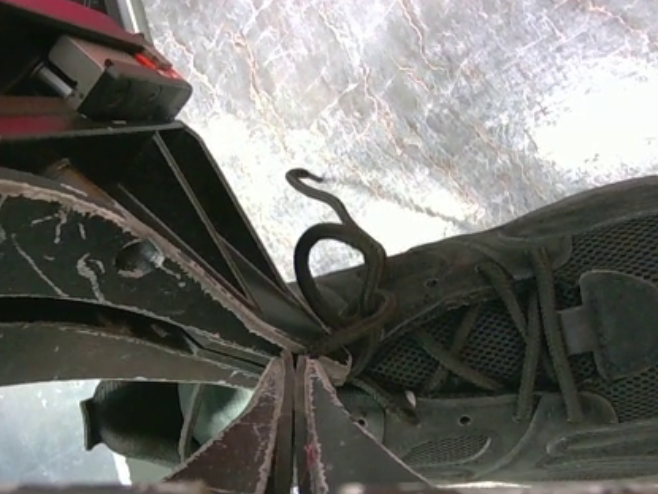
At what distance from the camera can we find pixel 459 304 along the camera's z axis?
17.9cm

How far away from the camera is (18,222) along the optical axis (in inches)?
3.34

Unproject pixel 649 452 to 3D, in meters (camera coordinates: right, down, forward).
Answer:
(0.095, 0.061, 0.182)

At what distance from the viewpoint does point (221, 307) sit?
5.09 inches

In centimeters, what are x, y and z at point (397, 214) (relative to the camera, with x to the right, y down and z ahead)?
(3.2, -1.5, 29.3)

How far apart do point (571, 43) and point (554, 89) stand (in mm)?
18

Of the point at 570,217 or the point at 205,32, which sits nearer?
the point at 570,217

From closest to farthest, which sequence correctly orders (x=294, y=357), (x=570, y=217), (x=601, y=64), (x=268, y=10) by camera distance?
(x=294, y=357), (x=570, y=217), (x=601, y=64), (x=268, y=10)

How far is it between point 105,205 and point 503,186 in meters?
0.198

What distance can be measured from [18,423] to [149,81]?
437 mm

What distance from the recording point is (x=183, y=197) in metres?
0.146

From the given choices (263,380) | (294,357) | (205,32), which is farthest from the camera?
(205,32)

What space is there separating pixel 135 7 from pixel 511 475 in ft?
1.183

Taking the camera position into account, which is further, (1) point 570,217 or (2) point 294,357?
(1) point 570,217

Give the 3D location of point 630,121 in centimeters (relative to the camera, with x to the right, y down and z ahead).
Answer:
(11.2, -4.7, 23.8)

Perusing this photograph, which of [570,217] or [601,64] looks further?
[601,64]

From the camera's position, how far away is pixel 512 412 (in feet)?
0.581

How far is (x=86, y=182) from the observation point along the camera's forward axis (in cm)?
10.7

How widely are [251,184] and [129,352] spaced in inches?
8.98

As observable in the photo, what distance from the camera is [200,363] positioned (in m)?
0.136

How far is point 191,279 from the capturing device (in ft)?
0.396

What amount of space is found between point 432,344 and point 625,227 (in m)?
0.063

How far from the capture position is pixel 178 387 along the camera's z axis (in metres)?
0.283
